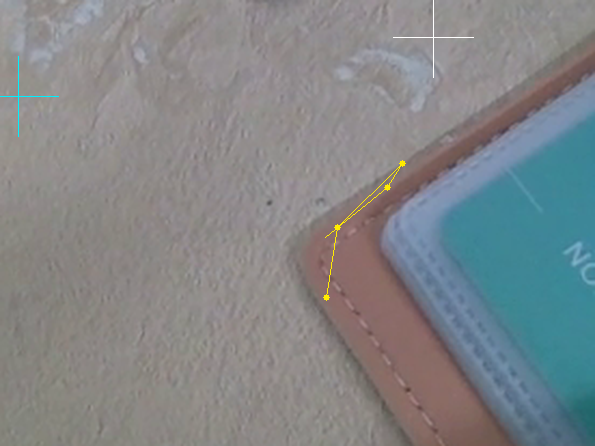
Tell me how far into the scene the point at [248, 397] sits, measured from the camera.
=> 0.120 m
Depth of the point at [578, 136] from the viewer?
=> 0.111 m
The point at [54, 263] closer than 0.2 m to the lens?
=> Yes
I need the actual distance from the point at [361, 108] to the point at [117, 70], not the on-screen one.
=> 0.040 m
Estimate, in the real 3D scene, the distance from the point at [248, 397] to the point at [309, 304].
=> 0.015 m
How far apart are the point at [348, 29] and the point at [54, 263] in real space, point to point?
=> 0.058 m
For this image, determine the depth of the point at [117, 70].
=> 0.135 m
